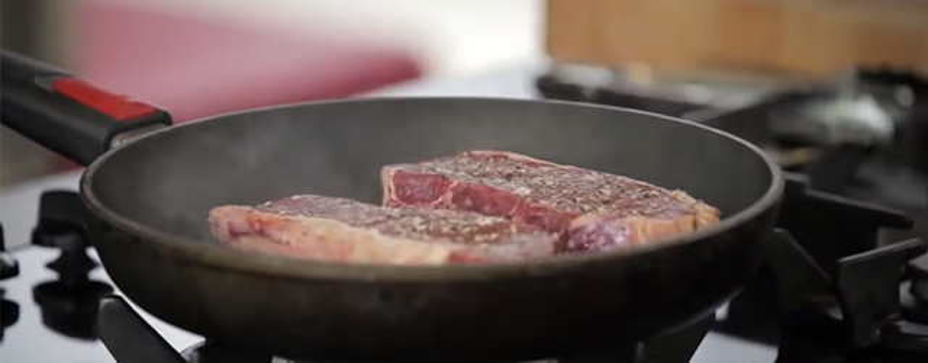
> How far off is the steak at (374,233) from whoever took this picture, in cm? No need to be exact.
78
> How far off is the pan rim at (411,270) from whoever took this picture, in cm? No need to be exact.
68
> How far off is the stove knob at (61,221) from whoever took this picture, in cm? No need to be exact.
96
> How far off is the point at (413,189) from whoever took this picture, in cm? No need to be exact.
86
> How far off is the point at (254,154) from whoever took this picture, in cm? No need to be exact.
93
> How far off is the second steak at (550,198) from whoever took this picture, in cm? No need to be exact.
83
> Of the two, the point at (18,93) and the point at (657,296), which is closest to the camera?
point at (657,296)
